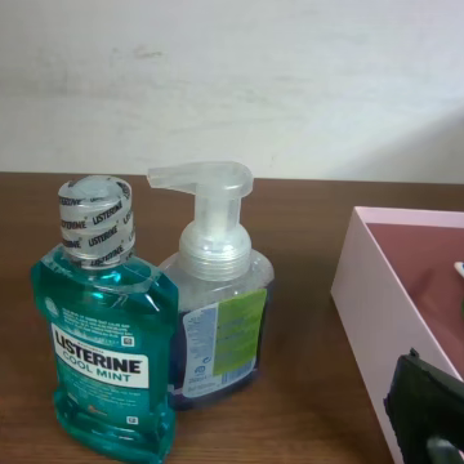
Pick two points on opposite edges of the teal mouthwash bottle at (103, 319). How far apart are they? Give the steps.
Actual size ≈ 6.6 cm
Edges: (47, 319), (177, 319)
Size in pixels = 177 − 47 = 130 px
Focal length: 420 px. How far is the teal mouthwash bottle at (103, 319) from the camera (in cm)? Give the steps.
Distance = focal length × actual size ÷ size in pixels = 420 × 6.6 ÷ 130 = 21.3 cm
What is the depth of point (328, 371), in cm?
31.8
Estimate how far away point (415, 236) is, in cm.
35.5
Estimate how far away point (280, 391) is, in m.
0.302
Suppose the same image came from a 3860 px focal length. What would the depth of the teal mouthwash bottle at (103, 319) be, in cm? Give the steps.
Distance = focal length × actual size ÷ size in pixels = 3860 × 6.6 ÷ 130 = 196.0 cm
